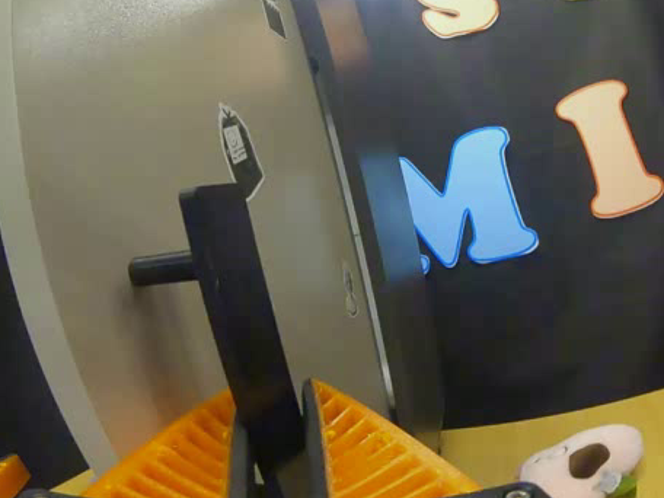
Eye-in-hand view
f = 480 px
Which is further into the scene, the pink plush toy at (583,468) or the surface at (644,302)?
the surface at (644,302)
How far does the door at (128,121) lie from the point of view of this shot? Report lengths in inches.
approximately 5.4 inches
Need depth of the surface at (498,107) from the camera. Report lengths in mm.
approximately 914 millimetres
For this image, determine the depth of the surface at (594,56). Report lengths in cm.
approximately 81.6 centimetres
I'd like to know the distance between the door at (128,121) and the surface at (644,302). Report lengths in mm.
approximately 1006 millimetres
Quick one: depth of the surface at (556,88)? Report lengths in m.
approximately 0.860 metres
